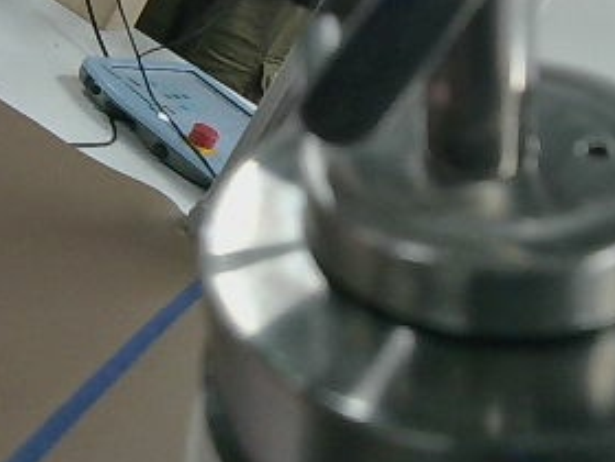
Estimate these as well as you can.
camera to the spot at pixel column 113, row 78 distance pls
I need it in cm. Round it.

~109 cm

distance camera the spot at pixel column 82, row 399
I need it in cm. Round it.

~48 cm

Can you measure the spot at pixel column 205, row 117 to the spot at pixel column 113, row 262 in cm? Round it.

~55 cm

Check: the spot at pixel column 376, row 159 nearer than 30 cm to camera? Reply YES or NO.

YES

